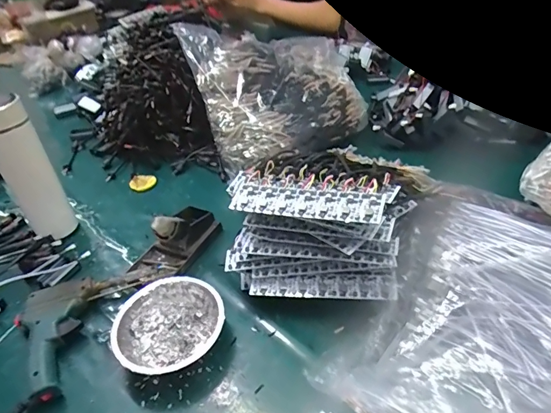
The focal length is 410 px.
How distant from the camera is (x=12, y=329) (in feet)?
1.661

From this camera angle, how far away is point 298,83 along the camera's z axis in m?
0.738

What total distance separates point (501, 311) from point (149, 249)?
0.467 metres

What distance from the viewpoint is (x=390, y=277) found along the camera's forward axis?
492 millimetres

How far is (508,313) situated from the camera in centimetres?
42.8

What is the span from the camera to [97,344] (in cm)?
50.7

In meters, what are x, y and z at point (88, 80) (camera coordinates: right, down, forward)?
(-0.475, -0.320, 1.038)

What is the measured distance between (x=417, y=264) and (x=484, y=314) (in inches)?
3.43

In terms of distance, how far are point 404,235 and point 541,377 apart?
20.6 cm

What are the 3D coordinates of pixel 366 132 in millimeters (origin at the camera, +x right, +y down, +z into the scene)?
(185, -150, 830)

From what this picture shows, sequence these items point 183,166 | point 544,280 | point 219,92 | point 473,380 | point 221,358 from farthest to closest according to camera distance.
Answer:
point 183,166 → point 219,92 → point 221,358 → point 544,280 → point 473,380

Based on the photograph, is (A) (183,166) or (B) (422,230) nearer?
(B) (422,230)

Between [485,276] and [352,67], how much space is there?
0.701 m

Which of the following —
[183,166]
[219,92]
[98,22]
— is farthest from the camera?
[98,22]

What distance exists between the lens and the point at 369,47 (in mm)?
1020

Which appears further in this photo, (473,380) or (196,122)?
(196,122)

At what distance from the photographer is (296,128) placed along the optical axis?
730mm

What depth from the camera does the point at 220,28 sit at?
86.0 cm

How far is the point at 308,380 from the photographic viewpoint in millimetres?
446

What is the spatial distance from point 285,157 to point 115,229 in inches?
13.11

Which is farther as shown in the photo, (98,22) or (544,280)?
(98,22)

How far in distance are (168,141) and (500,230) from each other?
23.85 inches

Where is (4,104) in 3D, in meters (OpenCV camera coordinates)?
(-0.353, -0.134, 0.533)
